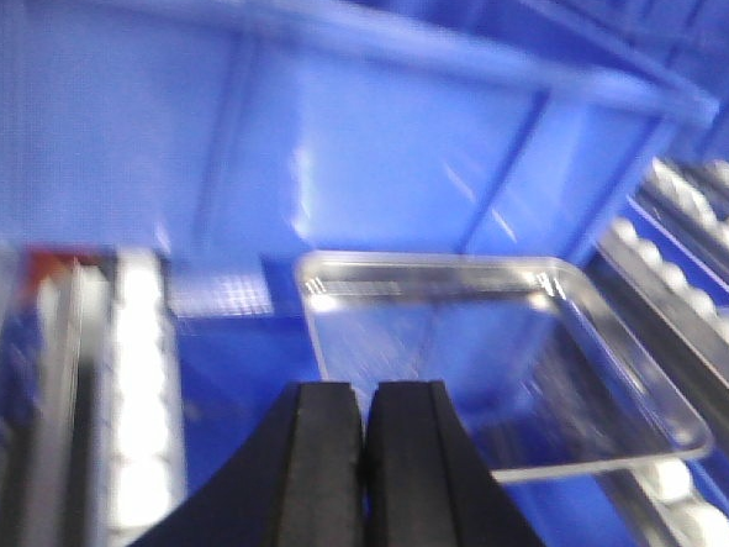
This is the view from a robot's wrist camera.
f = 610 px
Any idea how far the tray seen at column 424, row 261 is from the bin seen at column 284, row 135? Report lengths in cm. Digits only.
15.2

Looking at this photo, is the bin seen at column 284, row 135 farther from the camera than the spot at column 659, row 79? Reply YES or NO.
NO.

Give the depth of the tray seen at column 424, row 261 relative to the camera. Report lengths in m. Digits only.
0.444

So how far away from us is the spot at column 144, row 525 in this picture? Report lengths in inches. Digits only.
10.8

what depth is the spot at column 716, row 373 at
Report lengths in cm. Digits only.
45.7

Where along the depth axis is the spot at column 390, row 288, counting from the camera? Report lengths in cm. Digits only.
44.0

